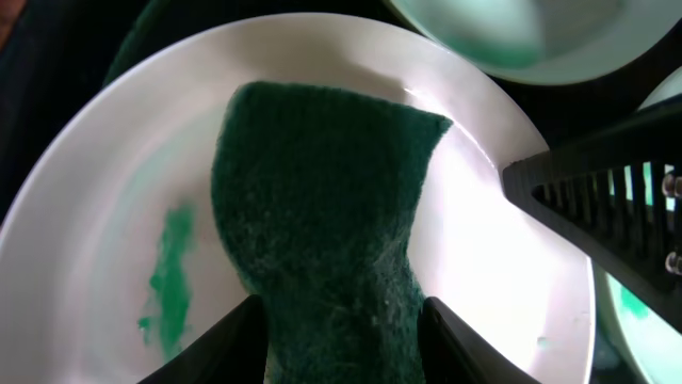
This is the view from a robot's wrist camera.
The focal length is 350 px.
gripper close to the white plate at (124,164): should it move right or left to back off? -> Right
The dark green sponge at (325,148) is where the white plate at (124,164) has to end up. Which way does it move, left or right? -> Right
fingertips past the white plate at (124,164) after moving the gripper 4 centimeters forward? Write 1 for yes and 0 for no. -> 1
